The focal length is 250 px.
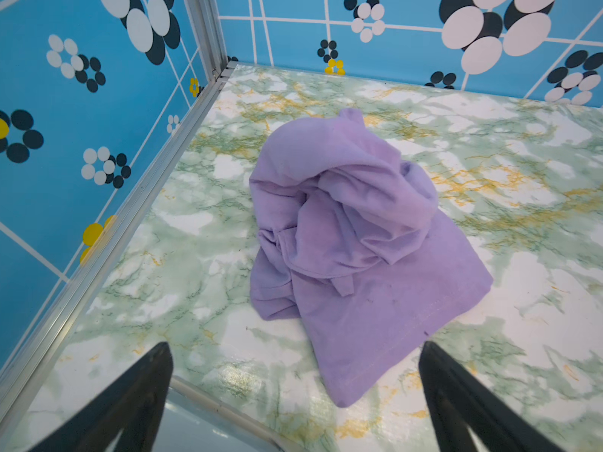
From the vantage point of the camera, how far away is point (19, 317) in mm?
259

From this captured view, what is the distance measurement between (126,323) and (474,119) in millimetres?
513

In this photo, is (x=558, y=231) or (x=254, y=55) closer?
(x=558, y=231)

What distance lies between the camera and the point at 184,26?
40.0 centimetres

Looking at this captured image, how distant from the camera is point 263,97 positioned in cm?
40.7

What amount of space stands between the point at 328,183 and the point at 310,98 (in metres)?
0.279

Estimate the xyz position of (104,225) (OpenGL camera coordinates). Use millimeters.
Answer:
(-268, 2, -333)

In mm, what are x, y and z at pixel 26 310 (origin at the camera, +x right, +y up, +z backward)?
(-292, -83, -263)

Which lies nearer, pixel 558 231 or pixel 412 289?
pixel 412 289

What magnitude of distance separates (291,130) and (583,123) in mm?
474

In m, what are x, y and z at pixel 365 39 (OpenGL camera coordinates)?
(0.109, 0.301, -0.423)

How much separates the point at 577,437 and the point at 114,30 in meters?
0.583

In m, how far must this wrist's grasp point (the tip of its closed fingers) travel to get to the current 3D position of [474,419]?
0.055

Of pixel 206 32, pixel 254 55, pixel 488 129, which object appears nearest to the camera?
pixel 488 129

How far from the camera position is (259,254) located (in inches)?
10.36

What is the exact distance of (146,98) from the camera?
1.174 ft

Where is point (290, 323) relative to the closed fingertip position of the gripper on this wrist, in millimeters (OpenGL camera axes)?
(-7, -41, -150)

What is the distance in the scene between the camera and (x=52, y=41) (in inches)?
9.11

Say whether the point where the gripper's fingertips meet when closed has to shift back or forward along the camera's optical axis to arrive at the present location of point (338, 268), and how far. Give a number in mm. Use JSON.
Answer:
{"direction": "forward", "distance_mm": 127}

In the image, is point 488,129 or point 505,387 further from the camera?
point 488,129

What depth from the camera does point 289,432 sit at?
20.7 cm

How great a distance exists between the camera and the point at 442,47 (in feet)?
1.348

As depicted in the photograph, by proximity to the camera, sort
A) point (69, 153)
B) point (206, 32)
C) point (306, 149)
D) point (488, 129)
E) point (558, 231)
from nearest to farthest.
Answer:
point (306, 149)
point (69, 153)
point (558, 231)
point (488, 129)
point (206, 32)

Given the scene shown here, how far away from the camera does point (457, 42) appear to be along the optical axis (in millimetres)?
402

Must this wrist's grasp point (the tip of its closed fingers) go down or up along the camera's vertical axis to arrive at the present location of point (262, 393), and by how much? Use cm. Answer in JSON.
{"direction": "down", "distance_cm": 8.5}

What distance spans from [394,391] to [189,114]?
1.582 ft

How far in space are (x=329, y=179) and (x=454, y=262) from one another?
5.75 inches
